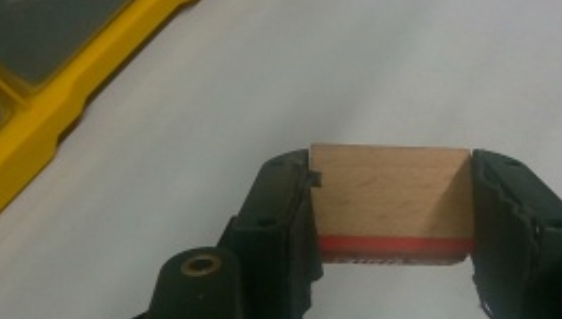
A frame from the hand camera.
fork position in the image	not in the image
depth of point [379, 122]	24 cm
